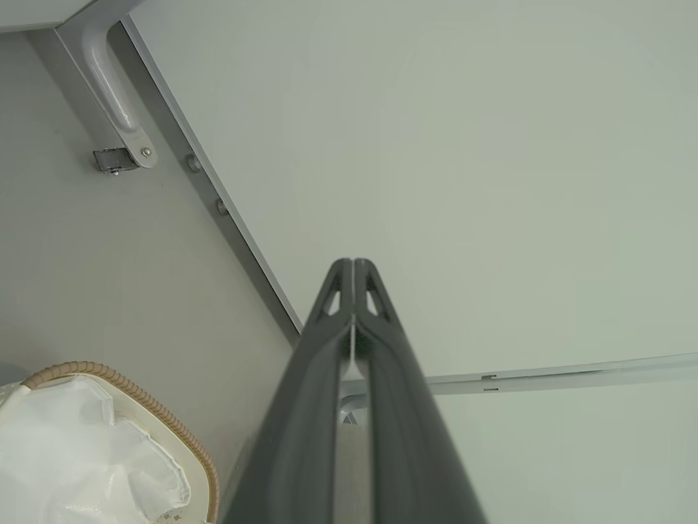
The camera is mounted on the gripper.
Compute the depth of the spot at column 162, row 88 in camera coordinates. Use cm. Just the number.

57.5

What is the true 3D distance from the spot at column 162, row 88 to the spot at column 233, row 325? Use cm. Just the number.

47.0

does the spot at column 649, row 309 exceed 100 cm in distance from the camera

no

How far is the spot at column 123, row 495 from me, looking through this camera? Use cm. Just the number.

43.0

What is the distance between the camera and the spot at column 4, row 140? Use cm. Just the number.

40.7

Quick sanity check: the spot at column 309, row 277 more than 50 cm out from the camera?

yes

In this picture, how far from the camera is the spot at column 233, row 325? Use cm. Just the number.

75.6

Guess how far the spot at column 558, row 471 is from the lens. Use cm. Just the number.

104.7

